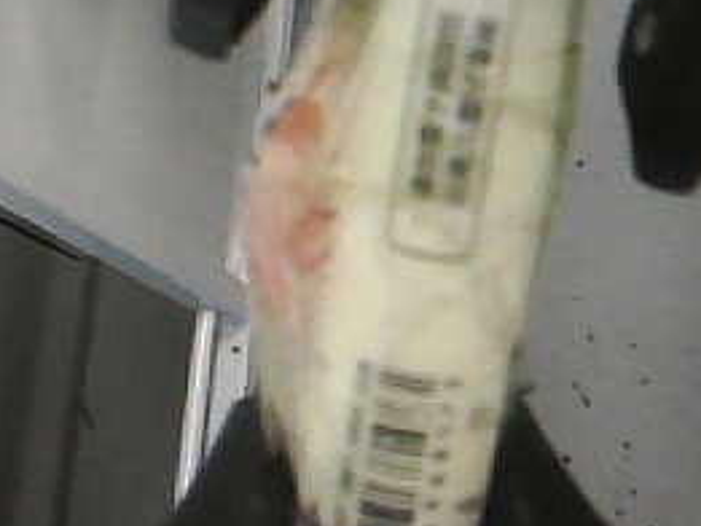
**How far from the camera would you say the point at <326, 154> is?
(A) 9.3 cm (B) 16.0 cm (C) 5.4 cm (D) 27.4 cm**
(A) 9.3 cm

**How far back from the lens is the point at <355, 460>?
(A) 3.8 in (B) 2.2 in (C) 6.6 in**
(A) 3.8 in

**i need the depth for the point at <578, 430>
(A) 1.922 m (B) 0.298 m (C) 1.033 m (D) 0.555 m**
(C) 1.033 m

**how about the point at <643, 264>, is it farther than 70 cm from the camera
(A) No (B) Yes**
(B) Yes

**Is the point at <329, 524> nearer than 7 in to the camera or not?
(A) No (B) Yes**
(B) Yes

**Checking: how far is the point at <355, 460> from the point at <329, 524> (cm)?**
0.5 cm

